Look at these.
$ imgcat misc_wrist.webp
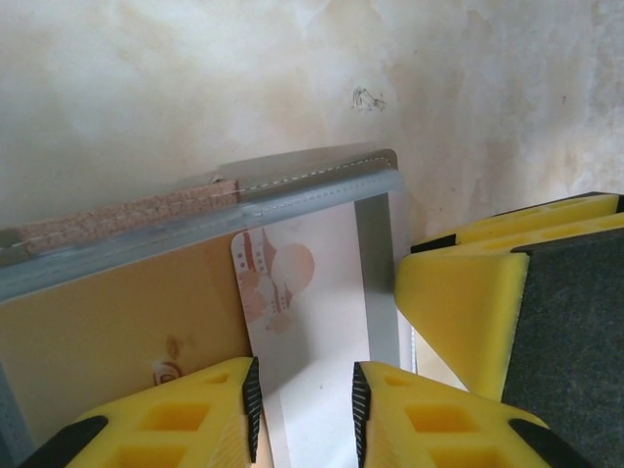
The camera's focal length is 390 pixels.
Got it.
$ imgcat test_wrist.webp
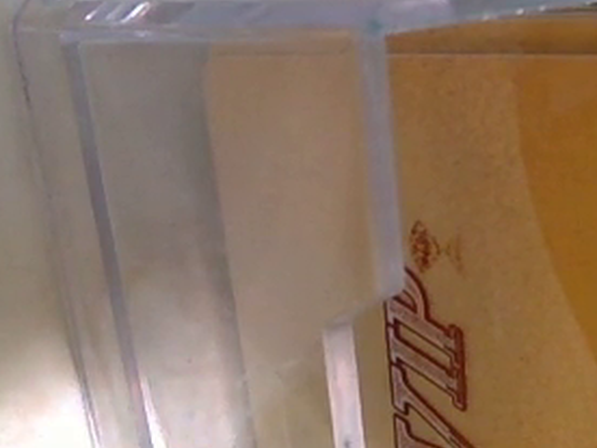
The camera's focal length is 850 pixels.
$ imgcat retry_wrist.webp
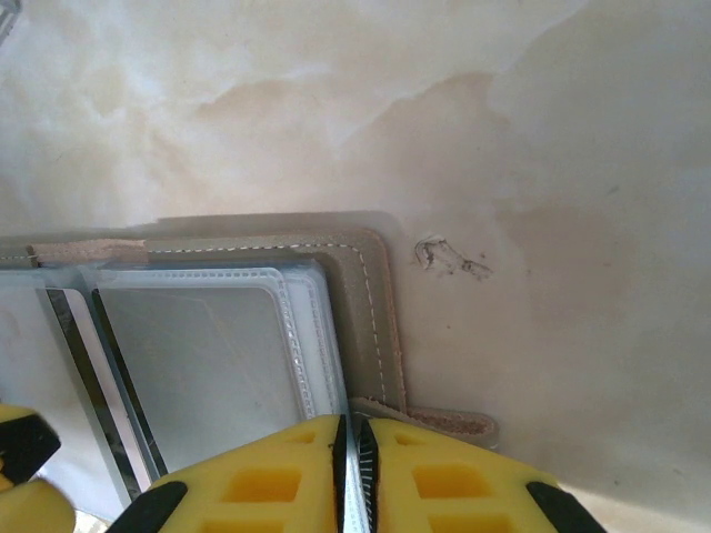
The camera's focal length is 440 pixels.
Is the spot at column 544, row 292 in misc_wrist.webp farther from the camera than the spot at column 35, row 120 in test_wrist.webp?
Nope.
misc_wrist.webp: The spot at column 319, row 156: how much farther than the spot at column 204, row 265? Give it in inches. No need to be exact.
1 inch.
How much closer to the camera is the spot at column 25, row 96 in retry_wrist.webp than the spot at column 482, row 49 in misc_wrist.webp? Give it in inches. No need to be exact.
2 inches.
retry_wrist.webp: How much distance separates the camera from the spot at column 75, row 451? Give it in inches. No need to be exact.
6 inches.
